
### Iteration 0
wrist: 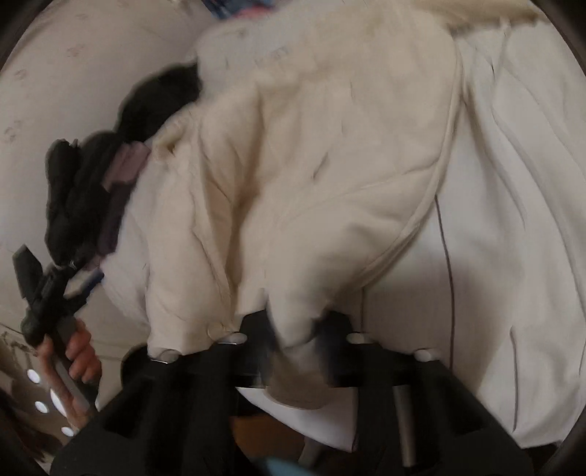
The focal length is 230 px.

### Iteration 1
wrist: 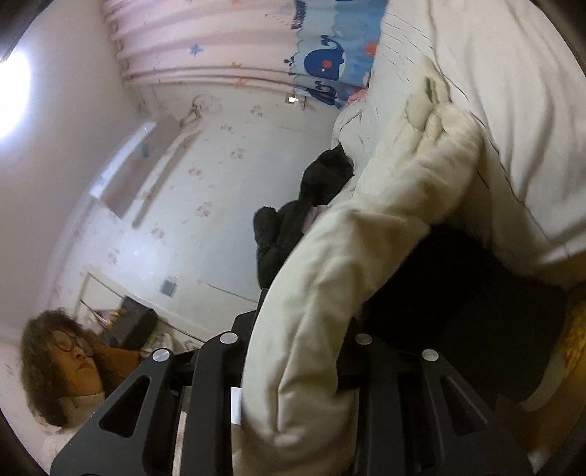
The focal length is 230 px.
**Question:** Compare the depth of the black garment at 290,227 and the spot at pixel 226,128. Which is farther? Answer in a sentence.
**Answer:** It's the spot at pixel 226,128.

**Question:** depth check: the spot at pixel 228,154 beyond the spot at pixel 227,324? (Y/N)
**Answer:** Y

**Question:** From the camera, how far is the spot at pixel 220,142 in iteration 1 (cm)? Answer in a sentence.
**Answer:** Its depth is about 168.5 centimetres.

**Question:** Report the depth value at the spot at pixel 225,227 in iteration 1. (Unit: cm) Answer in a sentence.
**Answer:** The depth is 144.5 centimetres.

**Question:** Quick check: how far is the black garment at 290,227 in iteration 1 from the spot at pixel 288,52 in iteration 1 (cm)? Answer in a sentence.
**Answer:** The distance is about 109.7 centimetres.

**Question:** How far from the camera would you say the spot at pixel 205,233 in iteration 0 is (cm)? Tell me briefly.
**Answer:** Close to 14.4 centimetres.

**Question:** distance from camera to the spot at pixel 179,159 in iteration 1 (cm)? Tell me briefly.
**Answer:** About 161.7 centimetres from the camera.

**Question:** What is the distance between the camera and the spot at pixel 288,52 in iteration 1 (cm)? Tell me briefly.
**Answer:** Looks like 103.6 centimetres.

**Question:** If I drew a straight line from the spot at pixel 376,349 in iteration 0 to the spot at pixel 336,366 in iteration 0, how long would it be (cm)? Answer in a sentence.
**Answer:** The distance is about 1.6 centimetres.

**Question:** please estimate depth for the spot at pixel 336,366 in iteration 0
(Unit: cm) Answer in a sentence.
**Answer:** It's about 6.5 centimetres away.

